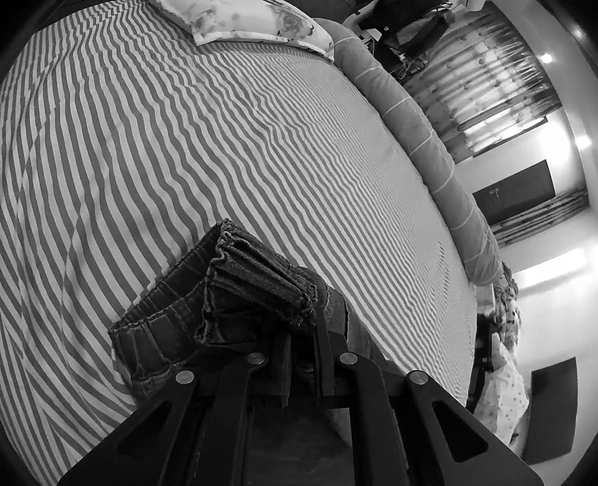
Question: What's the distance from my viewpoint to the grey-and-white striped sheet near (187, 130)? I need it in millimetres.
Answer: approximately 233 mm

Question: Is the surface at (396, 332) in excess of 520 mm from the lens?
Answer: no

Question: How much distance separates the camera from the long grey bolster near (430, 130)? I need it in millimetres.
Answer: approximately 796 mm

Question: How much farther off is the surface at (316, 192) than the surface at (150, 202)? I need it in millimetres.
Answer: approximately 161 mm

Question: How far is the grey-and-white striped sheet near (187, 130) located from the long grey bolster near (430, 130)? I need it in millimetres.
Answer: approximately 989 mm

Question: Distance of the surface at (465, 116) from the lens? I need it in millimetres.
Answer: approximately 2130 mm

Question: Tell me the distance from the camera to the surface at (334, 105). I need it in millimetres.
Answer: approximately 514 mm

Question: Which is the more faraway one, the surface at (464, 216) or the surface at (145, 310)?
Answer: the surface at (464, 216)

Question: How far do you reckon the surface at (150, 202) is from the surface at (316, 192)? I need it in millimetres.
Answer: approximately 241 mm

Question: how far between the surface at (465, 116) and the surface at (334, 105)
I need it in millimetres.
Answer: approximately 3097 mm

